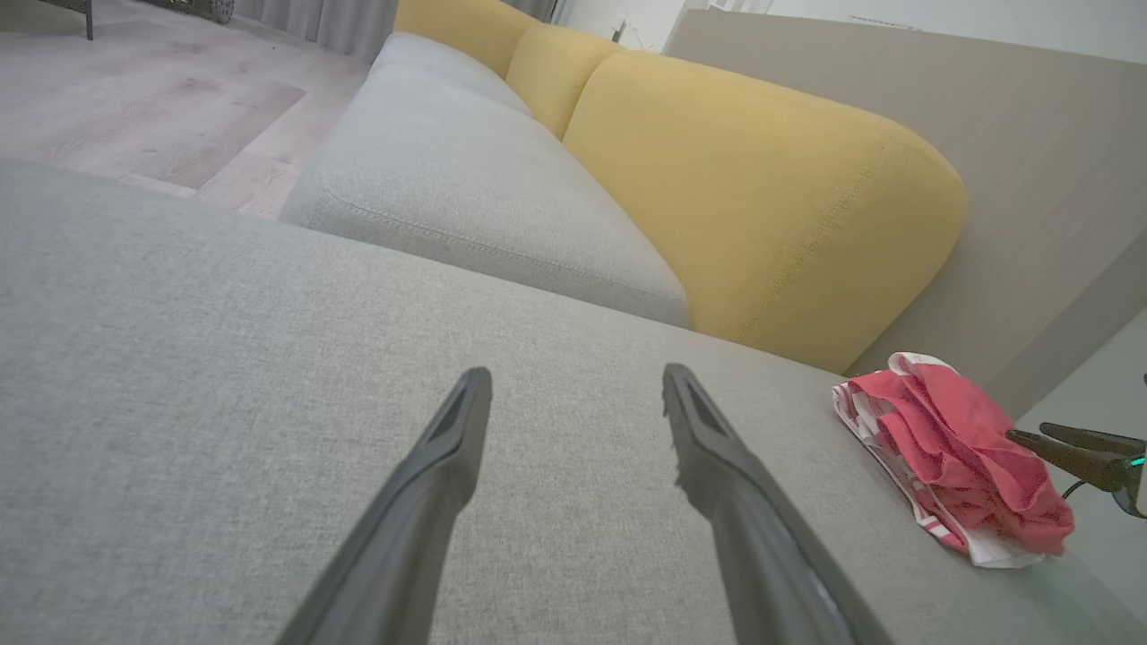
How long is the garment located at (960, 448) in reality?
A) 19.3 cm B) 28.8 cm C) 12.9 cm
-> A
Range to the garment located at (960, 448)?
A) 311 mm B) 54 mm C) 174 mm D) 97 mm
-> A
